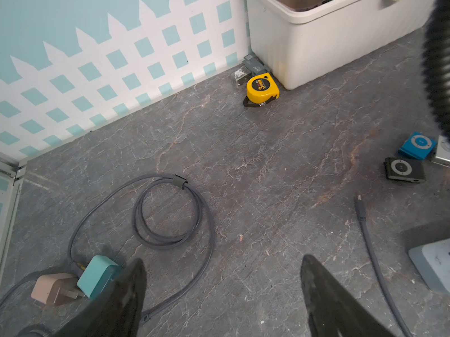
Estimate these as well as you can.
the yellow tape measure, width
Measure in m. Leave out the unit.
0.058

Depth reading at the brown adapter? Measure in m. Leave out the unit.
0.245

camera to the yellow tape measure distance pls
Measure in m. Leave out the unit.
0.356

